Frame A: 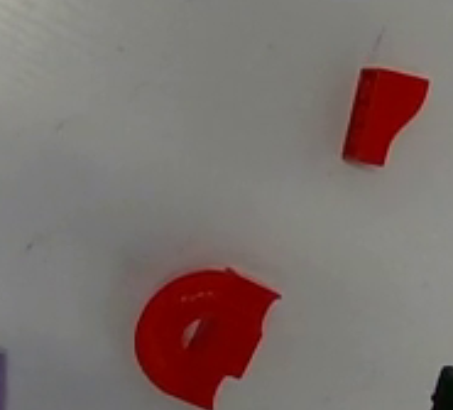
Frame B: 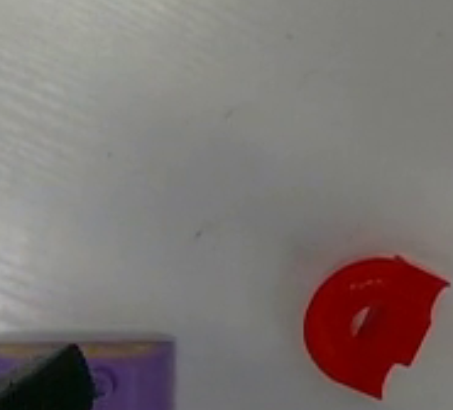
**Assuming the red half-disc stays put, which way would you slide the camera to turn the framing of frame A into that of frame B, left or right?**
left

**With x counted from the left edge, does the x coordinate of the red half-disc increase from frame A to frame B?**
yes

